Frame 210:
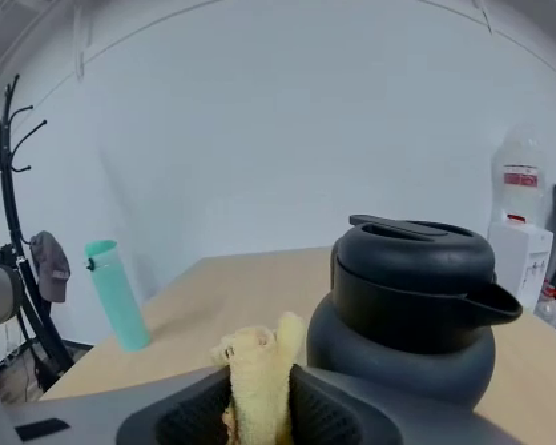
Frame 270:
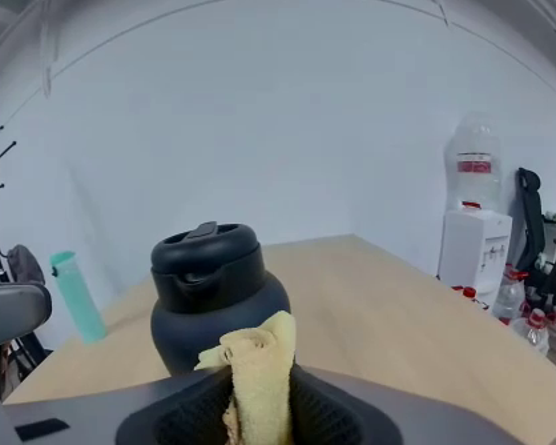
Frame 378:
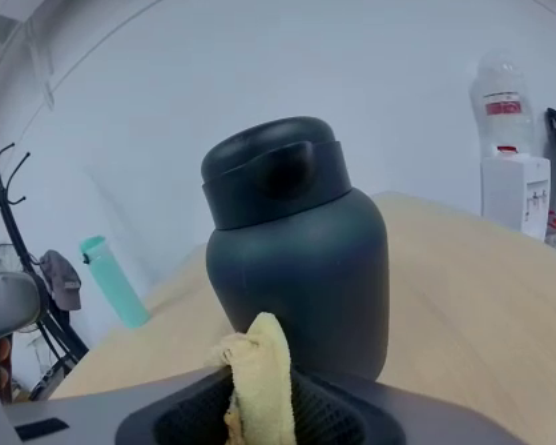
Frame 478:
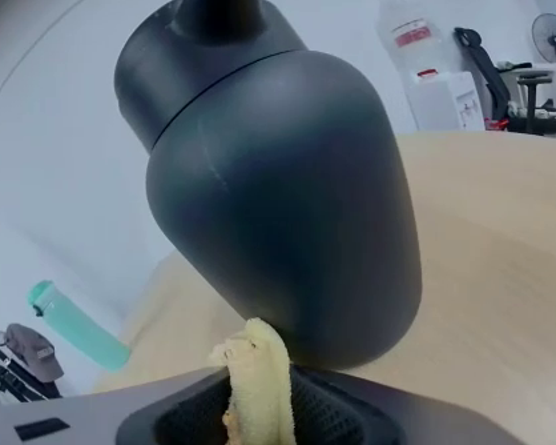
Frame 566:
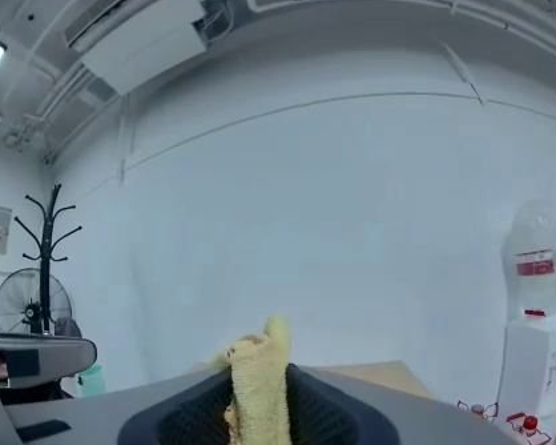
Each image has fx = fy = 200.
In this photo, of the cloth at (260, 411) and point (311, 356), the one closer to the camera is the cloth at (260, 411).
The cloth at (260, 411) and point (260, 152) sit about 124 centimetres from each other.
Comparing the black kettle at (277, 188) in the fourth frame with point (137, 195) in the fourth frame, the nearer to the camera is the black kettle at (277, 188) in the fourth frame.
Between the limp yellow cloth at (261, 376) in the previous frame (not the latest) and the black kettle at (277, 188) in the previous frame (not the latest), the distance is 9 centimetres.
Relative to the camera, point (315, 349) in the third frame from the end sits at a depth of 10 centimetres.
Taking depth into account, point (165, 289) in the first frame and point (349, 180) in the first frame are 91 centimetres apart.
